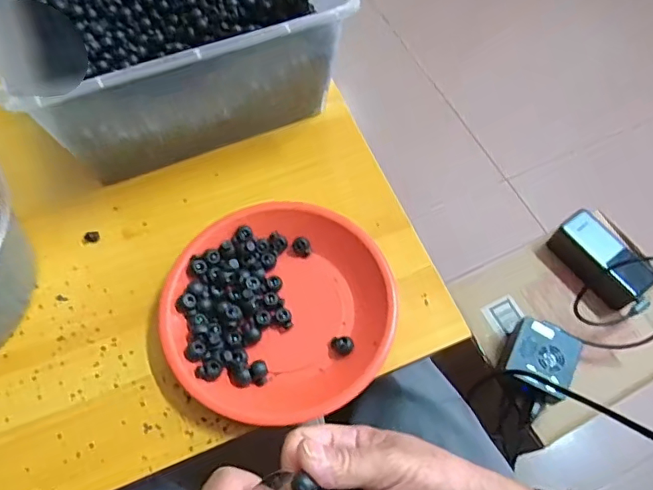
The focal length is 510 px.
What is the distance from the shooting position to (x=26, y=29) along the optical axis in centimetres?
52.3

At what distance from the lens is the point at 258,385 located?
426 millimetres

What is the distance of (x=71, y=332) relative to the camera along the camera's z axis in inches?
17.80

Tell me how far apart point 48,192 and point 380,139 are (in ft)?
4.245

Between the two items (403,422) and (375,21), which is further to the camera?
(375,21)

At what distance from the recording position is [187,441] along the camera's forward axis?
1.355ft

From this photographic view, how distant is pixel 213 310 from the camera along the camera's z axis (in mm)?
446

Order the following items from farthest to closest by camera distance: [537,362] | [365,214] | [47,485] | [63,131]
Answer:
[537,362] → [365,214] → [63,131] → [47,485]

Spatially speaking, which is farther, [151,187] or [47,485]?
[151,187]

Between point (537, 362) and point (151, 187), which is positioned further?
point (537, 362)

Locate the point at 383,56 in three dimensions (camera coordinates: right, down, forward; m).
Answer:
(0.177, -0.581, 1.569)

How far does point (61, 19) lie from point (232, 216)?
0.287m

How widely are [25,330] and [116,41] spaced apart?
0.313 metres

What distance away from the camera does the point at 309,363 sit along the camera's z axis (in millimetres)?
440

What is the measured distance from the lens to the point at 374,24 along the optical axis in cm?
150.7

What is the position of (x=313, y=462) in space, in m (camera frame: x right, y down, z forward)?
(-0.007, 0.128, 0.300)

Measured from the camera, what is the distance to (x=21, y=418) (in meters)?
0.420

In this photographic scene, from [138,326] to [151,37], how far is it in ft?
1.057

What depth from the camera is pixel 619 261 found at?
2.047 ft

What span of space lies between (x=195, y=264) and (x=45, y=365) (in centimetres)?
14.7

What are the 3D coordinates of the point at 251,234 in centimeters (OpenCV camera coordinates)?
(-6.8, -1.0, 47.3)

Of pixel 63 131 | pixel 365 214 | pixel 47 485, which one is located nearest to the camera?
pixel 47 485

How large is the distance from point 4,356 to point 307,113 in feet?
1.168
